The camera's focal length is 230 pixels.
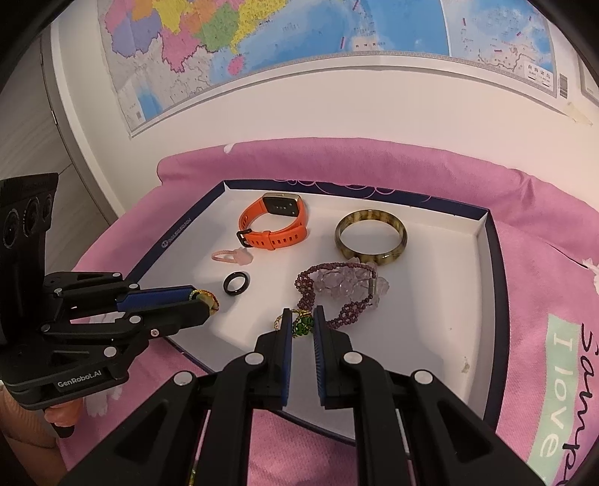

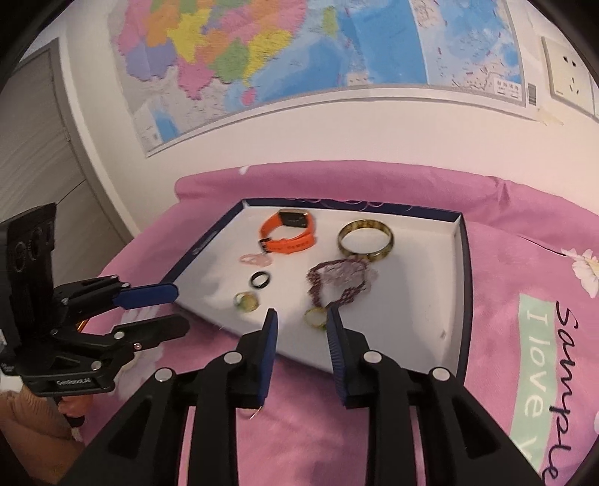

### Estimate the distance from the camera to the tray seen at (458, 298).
approx. 15.9 centimetres

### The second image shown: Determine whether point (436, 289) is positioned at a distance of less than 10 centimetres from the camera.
no

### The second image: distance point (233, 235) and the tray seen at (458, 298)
approx. 28.5 centimetres

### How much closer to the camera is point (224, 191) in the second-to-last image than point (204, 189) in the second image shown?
21.8 centimetres

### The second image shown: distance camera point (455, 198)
approx. 24.5 centimetres

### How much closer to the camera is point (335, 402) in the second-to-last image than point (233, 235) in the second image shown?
24.9 centimetres

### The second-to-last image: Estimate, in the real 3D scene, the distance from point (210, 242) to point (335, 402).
approx. 21.2 centimetres

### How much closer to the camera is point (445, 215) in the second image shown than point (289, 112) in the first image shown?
6.3 centimetres

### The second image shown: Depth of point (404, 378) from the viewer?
approx. 6.5 centimetres

